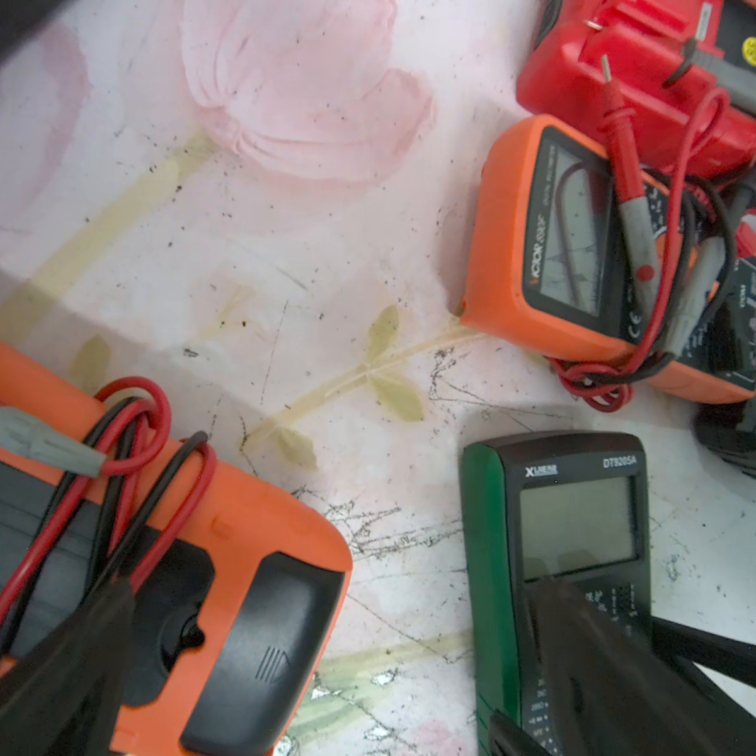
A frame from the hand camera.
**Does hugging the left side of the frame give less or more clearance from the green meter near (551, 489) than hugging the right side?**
more

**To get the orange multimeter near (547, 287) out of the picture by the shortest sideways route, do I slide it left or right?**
right

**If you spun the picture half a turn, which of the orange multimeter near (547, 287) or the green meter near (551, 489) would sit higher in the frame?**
the green meter

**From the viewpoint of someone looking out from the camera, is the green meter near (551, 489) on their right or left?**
right

